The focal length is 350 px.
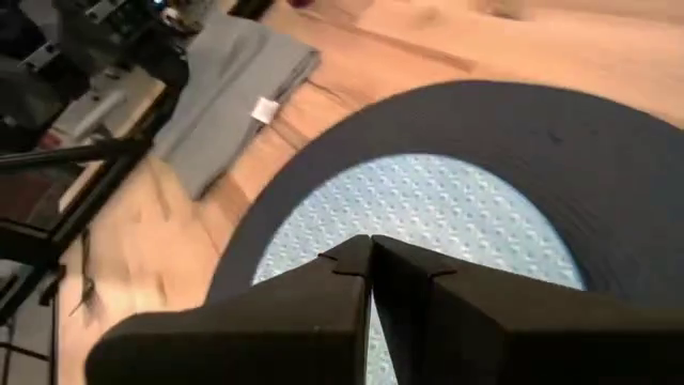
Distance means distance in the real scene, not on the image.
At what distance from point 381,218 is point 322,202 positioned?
53 mm

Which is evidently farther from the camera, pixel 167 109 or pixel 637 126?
pixel 167 109

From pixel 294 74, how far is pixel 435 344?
39.3cm

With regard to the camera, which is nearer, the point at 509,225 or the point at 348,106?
the point at 509,225

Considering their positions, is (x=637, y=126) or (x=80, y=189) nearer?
(x=637, y=126)

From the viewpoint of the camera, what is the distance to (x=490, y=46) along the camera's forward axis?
0.914ft

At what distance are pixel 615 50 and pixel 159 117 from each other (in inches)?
22.50

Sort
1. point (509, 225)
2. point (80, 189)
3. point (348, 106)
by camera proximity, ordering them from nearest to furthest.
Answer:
point (509, 225), point (348, 106), point (80, 189)

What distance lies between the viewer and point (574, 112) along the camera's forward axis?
0.216 m

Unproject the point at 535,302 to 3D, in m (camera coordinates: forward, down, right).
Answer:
(0.049, 0.015, 0.028)

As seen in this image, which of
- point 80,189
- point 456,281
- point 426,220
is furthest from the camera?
point 80,189

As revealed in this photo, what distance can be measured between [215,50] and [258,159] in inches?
9.56

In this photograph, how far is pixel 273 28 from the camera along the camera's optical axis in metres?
0.512

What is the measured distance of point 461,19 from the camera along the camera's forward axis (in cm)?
30.9

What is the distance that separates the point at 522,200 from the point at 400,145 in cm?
11.2

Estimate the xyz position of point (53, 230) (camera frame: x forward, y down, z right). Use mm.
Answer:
(571, 59, -480)

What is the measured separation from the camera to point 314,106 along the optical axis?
0.368 meters

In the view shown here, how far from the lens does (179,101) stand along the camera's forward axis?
1.800ft

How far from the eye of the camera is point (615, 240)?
17.6cm

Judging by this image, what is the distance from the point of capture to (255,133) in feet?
1.325

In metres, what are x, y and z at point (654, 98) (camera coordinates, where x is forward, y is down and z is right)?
(0.197, -0.055, 0.181)

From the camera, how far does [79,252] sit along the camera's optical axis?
0.527m

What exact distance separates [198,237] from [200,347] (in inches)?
14.53
